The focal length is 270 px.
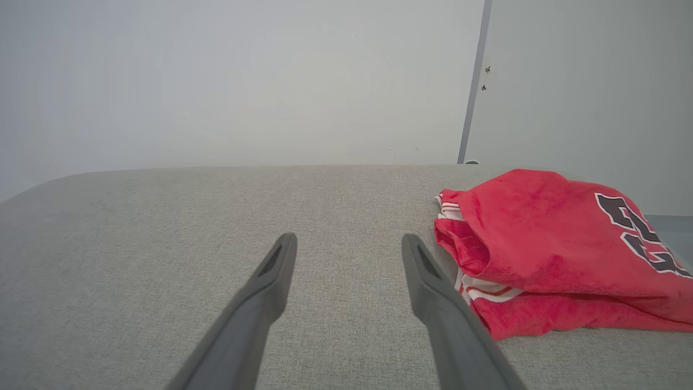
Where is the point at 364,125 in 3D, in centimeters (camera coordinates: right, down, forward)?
(4.0, -21.1, 63.1)

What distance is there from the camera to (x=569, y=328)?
0.197 metres

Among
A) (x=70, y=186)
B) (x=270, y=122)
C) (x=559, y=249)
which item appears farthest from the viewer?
(x=270, y=122)

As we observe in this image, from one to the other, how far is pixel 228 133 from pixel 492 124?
25.81 inches

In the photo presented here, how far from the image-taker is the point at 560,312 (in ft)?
0.648

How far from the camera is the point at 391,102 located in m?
0.596

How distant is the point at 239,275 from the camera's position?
0.838 feet

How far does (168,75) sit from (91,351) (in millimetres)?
624

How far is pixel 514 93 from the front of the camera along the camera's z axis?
613 mm

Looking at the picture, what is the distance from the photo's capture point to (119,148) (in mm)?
720

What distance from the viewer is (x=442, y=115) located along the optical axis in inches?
23.67

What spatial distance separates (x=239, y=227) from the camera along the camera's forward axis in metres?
0.313

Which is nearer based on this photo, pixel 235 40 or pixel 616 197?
pixel 616 197

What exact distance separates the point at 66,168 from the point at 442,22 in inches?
43.01

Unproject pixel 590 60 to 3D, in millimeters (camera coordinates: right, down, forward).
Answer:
(534, -338, 563)

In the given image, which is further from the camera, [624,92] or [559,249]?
[624,92]

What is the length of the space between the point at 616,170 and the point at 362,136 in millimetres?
681

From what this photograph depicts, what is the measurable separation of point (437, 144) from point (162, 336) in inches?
24.46

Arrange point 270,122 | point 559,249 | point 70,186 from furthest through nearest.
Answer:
point 270,122, point 70,186, point 559,249

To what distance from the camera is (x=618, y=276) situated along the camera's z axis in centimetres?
19.1

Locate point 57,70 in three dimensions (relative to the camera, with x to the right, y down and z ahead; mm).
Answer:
(-716, -357, 618)

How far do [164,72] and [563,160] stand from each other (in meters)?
1.004

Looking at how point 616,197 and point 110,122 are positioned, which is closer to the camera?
point 616,197
